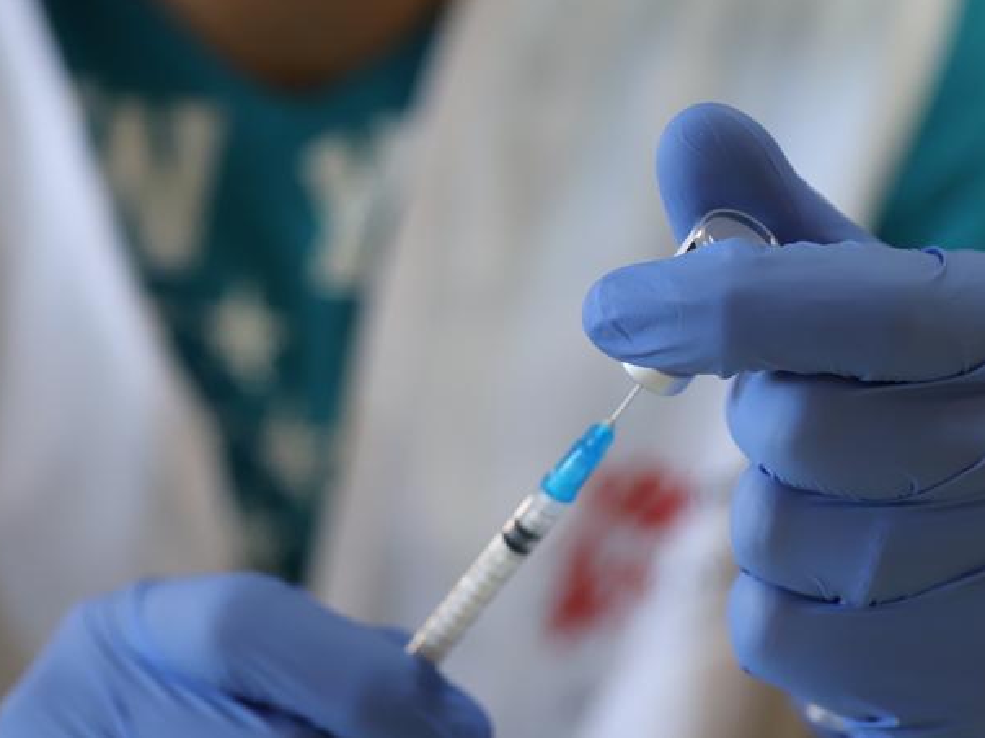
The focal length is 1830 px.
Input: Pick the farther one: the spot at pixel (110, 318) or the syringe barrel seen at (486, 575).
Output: The spot at pixel (110, 318), it's more distant.
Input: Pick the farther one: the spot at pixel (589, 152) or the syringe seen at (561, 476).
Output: The spot at pixel (589, 152), it's more distant.
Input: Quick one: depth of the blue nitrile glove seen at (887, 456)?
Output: I'd say 336 millimetres.
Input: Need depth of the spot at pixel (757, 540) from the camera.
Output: It's 344 millimetres away.
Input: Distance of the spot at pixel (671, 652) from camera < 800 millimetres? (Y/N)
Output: Y.
